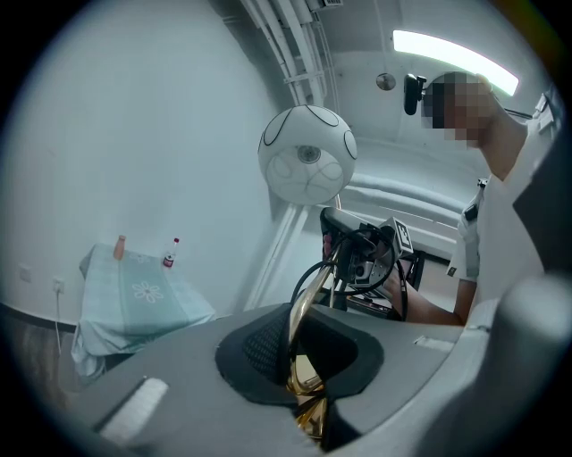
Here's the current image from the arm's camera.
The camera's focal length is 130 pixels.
| the spot at pixel 272,251 distance from lens | 1.54 m |
| camera depth of the spot at pixel 283,237 | 1.58 m |
| measured depth of the spot at pixel 180,307 | 0.52 m |
| camera-to-spot at pixel 177,253 distance | 0.89 m |
